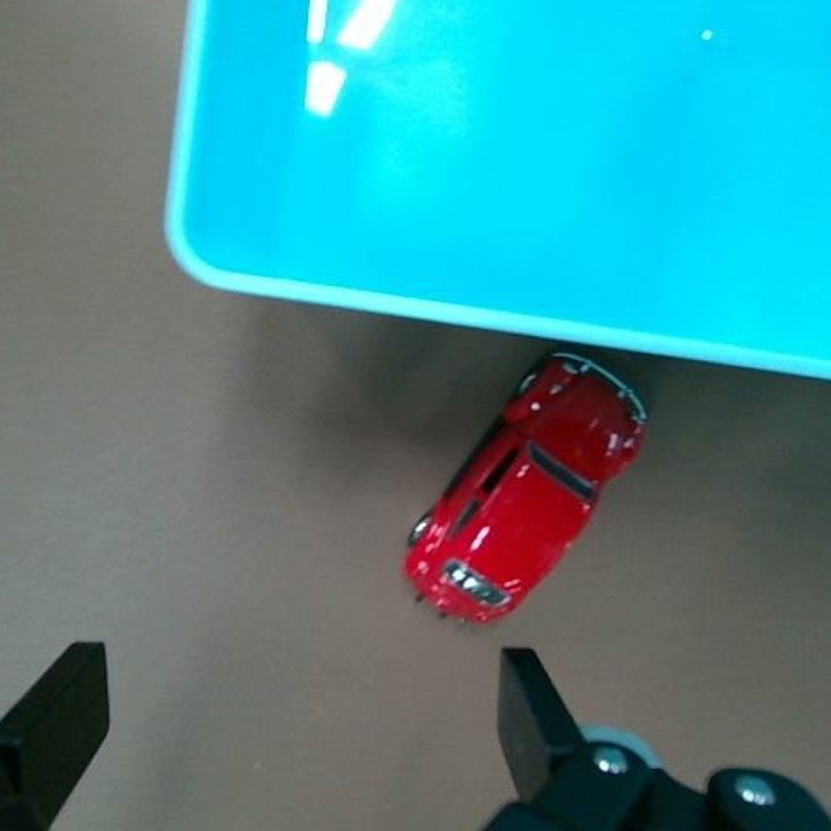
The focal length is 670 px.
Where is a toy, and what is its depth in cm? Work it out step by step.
Pixel: (566, 433)
Edge pixels: (438, 610), (610, 374)
Span in pixels = sqrt((610 - 438)^2 + (610 - 374)^2) = 292 px
Real span: about 11.0 cm
Distance from the camera = focal length * real span / span in pixels = 670 * 11.0 / 292 = 25.2 cm
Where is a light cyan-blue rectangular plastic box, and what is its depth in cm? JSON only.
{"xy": [667, 177], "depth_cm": 24.9}
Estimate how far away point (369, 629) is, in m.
0.271
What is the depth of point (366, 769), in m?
0.277
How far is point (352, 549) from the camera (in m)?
0.267
